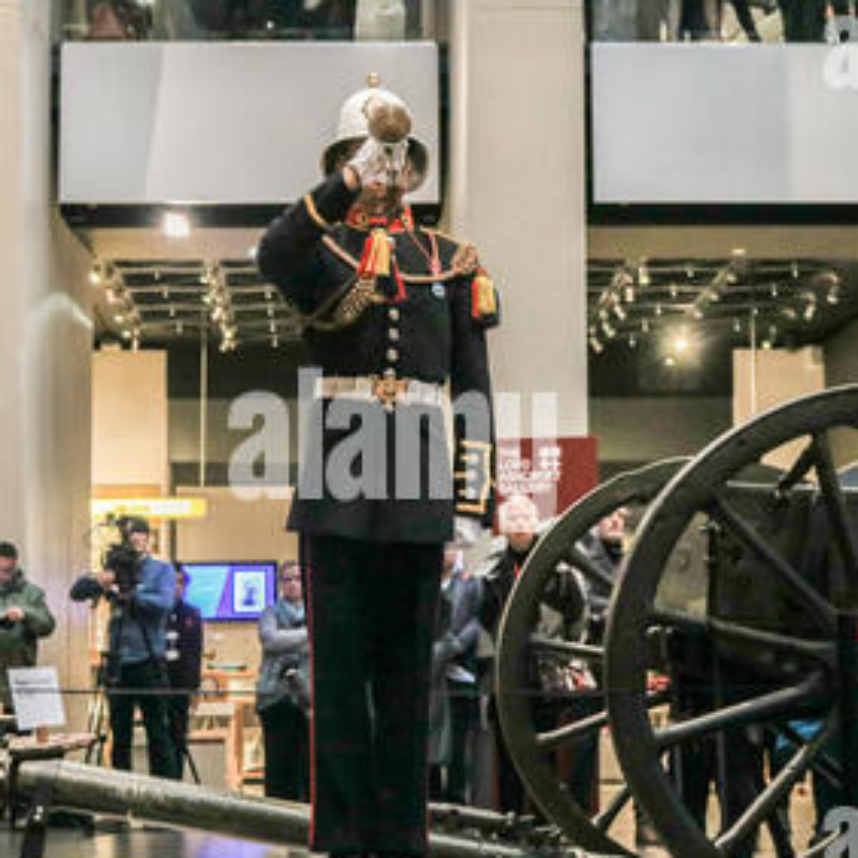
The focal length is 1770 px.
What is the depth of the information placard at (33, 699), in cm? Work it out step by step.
Edges: (31, 666), (41, 730)
Actual span ≈ 17.4 cm
Span in the image = sqrt((41 - 31)^2 + (730 - 666)^2) = 65 px
Depth = focal length * actual span / span in the image = 1770 * 17.4 / 65 = 473.8 cm
